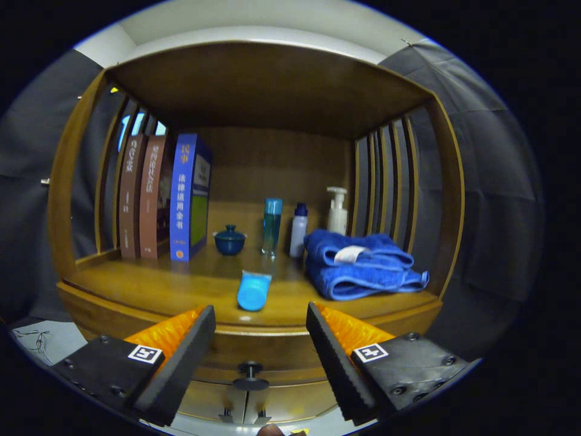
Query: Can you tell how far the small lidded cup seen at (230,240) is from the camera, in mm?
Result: 374 millimeters
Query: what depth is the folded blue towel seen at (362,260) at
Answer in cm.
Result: 24.4 centimeters
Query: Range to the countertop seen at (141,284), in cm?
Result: 18.5 centimeters
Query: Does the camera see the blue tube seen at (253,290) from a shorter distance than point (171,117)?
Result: Yes
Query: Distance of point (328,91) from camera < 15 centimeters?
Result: No
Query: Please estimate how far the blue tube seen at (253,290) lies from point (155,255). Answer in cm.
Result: 24.2 centimeters
